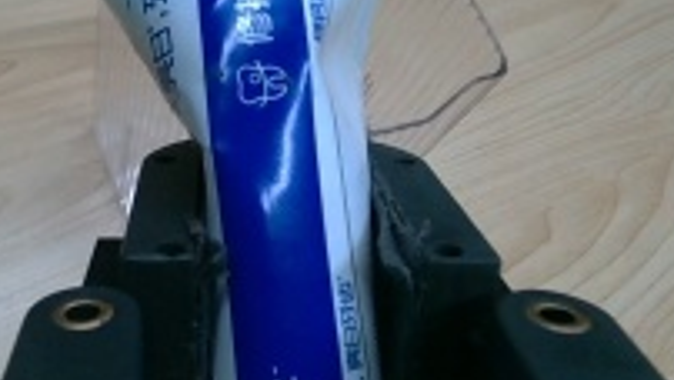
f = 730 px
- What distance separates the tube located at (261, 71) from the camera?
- 8.6 cm.
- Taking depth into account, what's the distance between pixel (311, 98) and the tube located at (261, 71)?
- 0.7 cm.
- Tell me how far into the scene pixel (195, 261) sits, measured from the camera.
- 7.6 cm.
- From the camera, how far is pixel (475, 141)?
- 37.1 cm.
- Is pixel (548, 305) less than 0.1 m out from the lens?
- Yes.
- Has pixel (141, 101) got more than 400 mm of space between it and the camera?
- No.
